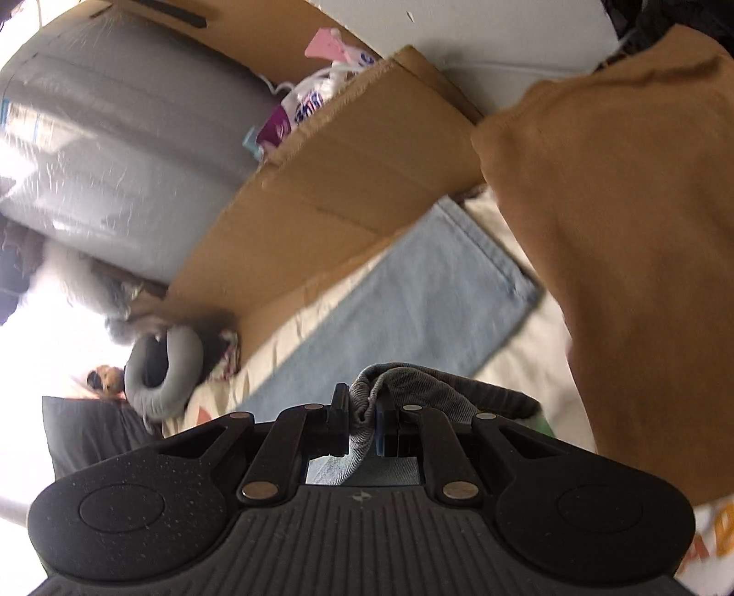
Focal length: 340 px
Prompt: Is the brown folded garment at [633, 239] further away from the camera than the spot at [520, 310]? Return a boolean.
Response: false

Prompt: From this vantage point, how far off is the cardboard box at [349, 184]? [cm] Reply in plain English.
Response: The camera sees the cardboard box at [349, 184] at a depth of 38.4 cm.

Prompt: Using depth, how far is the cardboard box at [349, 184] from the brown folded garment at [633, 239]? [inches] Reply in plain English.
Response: The segment joining the cardboard box at [349, 184] and the brown folded garment at [633, 239] has a length of 12.4 in.

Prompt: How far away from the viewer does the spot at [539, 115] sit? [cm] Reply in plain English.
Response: From the lens, the spot at [539, 115] is about 19.4 cm away.

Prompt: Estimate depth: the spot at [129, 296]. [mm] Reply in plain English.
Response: From the lens, the spot at [129, 296] is about 711 mm away.

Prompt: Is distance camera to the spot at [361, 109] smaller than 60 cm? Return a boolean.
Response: true

